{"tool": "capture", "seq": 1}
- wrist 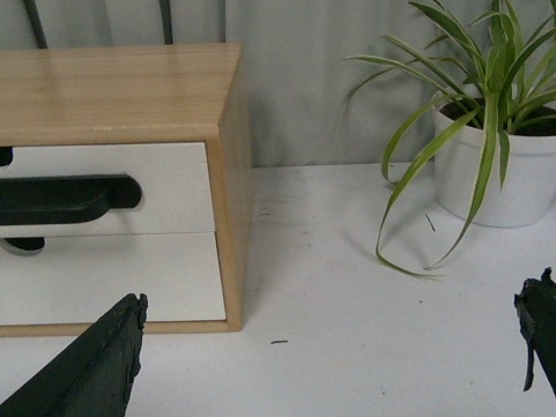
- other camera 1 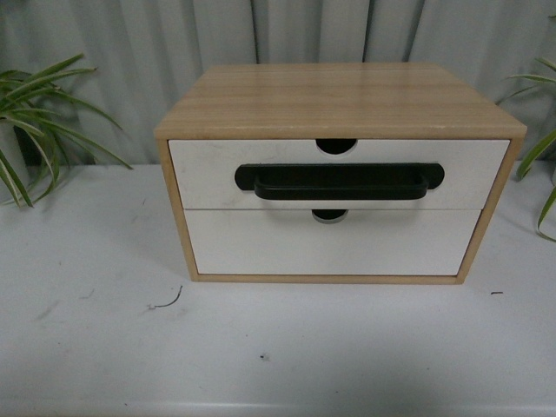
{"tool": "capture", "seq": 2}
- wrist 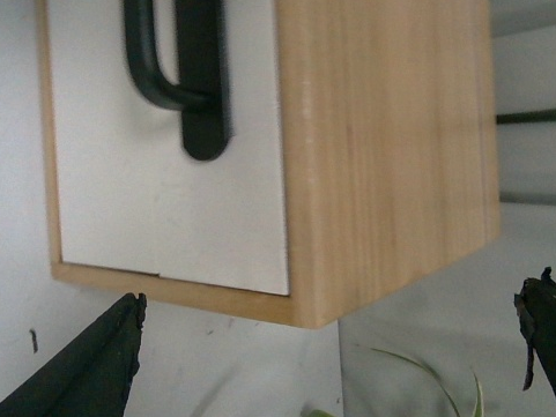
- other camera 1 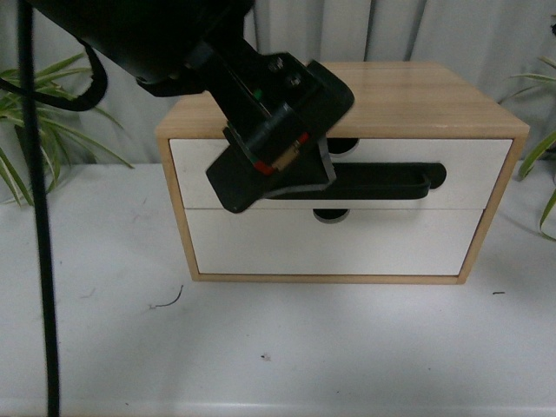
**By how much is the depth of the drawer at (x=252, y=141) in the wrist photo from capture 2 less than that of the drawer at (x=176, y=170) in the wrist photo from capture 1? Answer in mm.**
164mm

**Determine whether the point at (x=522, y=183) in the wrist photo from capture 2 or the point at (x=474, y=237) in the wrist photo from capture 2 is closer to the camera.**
The point at (x=474, y=237) in the wrist photo from capture 2

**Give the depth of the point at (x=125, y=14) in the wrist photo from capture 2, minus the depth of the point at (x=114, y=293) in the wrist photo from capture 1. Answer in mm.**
-246mm

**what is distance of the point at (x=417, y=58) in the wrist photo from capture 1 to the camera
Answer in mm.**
588mm

